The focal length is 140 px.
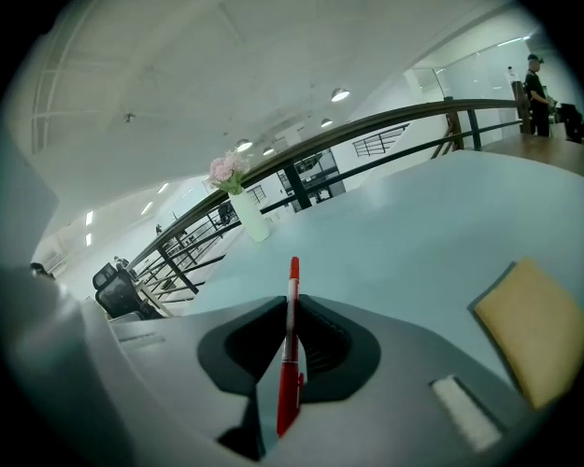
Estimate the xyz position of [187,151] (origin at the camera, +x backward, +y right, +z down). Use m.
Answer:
(-3.003, -2.828, -2.191)

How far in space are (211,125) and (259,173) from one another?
4.293m

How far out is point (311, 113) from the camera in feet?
16.150

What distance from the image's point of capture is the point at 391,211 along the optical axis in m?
0.303

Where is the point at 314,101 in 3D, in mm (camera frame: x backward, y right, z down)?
(-4173, 853, -5001)

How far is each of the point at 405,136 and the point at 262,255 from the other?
9.098 feet

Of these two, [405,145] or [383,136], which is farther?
[383,136]

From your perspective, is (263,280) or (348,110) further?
(348,110)

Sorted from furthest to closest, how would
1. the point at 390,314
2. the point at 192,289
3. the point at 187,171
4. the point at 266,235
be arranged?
the point at 187,171, the point at 192,289, the point at 266,235, the point at 390,314

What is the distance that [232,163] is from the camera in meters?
0.343

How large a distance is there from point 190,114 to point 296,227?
13.596 feet

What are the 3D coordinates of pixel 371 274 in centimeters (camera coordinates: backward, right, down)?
(-19.3, 11.8, 6.1)

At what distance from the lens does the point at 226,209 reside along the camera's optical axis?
4785 mm

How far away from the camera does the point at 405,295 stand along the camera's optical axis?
14.1 centimetres

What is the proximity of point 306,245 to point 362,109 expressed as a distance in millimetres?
6687

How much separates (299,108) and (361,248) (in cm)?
628.7

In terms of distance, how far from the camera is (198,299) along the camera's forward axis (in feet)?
1.177

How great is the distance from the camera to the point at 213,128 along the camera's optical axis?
3.320 m

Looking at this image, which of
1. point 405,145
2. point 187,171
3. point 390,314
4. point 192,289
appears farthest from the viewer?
point 187,171

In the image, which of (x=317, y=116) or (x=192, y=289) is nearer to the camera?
(x=192, y=289)

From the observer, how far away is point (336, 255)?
0.890 ft

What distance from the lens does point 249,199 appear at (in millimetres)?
456

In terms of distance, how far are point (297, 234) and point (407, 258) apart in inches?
11.75
